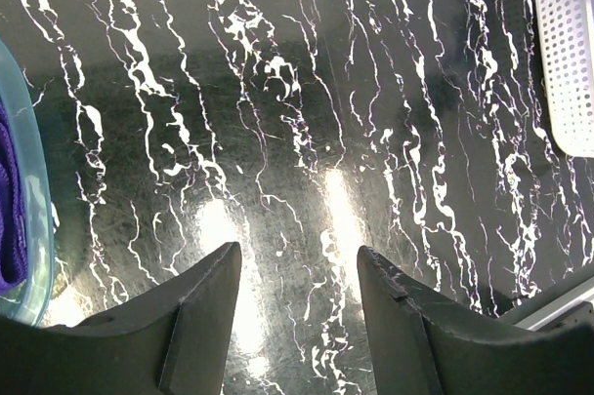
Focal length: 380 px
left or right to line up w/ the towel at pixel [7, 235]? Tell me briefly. Left, judging by the image.
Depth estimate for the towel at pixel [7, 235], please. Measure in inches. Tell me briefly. I'd estimate 10.5 in.
